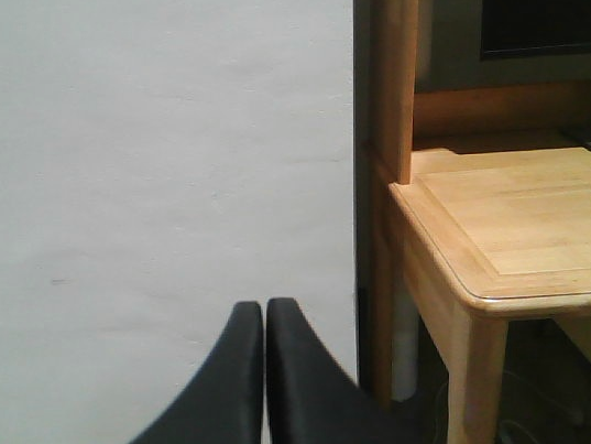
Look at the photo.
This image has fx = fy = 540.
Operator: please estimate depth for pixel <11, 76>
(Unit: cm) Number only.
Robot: 68.1
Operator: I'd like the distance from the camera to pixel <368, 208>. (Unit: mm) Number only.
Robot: 932
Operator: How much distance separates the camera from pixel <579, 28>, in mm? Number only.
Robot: 785
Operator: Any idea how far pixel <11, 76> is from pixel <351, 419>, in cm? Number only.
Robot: 74.3
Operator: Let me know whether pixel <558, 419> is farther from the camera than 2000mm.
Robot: no
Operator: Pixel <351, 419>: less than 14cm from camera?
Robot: yes
